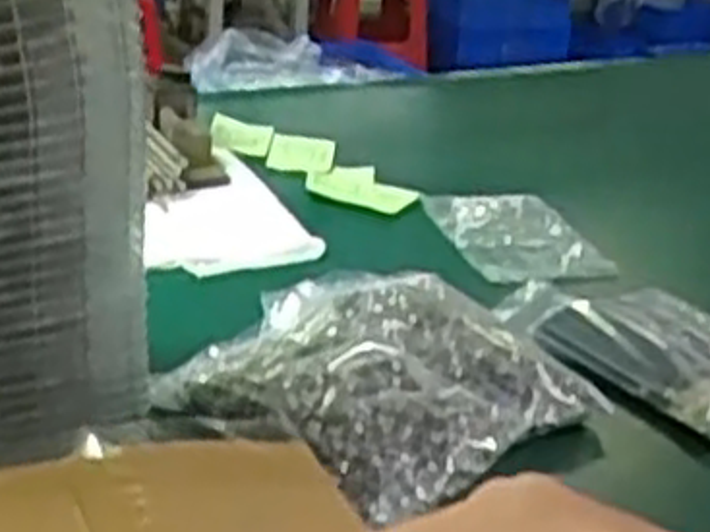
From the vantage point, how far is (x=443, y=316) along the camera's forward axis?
44.69 inches

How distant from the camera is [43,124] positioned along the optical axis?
79.3 centimetres

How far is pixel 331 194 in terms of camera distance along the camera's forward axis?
68.54 inches

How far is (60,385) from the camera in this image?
2.894 ft

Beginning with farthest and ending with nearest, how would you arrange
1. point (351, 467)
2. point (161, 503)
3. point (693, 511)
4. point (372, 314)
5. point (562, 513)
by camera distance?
point (372, 314)
point (693, 511)
point (351, 467)
point (161, 503)
point (562, 513)

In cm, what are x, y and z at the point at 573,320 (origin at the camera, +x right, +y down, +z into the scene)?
(20.5, 5.0, 126.1)

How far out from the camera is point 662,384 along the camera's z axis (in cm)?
112.5

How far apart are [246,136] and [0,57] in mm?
1166

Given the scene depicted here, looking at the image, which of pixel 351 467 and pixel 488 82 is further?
pixel 488 82

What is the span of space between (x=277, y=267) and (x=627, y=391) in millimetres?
387

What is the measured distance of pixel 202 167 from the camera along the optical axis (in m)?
1.582

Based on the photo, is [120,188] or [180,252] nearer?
[120,188]

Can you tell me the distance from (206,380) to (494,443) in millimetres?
224

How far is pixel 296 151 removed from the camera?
1.974m

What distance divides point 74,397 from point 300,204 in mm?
705

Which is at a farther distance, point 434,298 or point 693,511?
point 434,298

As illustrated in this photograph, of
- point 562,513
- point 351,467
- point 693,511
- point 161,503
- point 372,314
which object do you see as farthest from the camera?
point 372,314

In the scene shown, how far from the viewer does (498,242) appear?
60.19 inches

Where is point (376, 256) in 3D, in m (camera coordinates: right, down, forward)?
(0.022, -0.011, 1.391)

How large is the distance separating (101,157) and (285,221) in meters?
0.645

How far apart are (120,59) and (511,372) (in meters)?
0.420

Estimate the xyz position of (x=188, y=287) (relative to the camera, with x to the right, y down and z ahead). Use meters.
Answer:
(-0.172, 0.022, 1.341)

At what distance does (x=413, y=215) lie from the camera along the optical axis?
1.630 m
